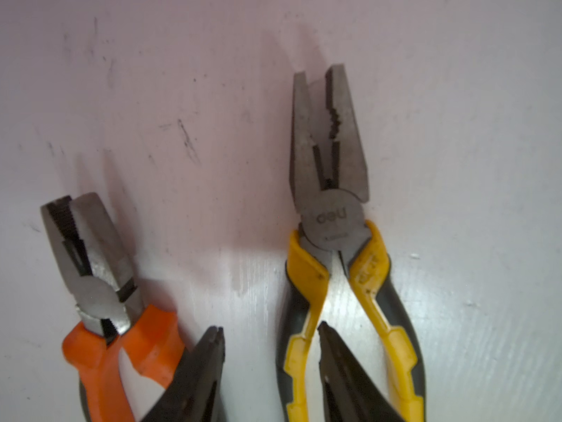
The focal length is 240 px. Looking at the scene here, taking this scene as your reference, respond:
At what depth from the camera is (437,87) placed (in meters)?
0.08

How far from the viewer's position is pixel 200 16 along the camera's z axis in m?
0.08

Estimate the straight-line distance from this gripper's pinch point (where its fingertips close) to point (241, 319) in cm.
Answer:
2.6

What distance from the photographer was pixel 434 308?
4.31 inches

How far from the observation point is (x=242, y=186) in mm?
95

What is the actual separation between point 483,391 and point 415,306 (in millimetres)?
60

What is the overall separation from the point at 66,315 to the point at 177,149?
0.359 feet

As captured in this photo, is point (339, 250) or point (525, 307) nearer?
point (339, 250)

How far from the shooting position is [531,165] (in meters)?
0.09

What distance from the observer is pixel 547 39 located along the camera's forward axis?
77 mm

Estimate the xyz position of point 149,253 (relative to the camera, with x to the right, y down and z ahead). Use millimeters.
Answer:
(-62, 18, 107)

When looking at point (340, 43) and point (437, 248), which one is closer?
point (340, 43)

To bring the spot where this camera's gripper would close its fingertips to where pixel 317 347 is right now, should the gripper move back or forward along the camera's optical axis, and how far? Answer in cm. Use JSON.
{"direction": "forward", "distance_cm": 2.5}

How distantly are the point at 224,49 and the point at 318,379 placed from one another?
149 millimetres

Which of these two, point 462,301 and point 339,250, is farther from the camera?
point 462,301

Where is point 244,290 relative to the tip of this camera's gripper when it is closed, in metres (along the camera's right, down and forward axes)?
(-0.012, -0.014, 0.016)

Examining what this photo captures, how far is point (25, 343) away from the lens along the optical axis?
0.13 meters

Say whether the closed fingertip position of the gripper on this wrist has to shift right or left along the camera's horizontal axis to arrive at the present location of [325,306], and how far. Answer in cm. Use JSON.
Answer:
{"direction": "right", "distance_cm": 2.6}

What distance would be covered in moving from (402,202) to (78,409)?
0.722ft

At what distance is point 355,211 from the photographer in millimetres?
78

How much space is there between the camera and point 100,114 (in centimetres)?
8.8

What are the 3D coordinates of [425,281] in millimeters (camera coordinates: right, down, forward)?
(62, 28, 105)

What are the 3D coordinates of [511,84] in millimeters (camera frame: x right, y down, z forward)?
(75, -39, 81)

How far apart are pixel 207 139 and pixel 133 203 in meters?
0.04

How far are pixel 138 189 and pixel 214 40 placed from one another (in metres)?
0.06
